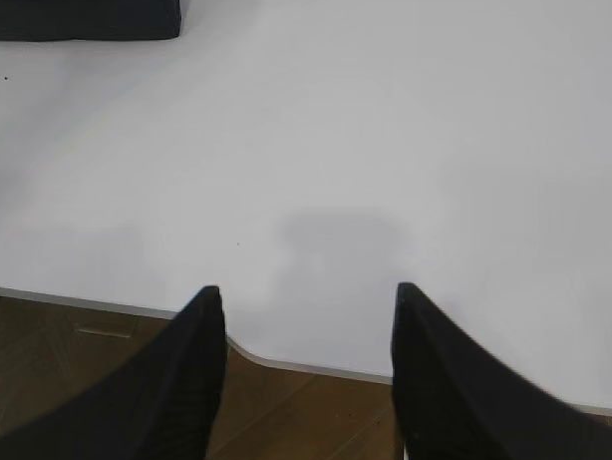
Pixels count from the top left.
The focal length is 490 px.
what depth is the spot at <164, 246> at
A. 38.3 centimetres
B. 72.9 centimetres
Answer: A
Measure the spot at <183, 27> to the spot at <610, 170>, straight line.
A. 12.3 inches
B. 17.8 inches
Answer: B
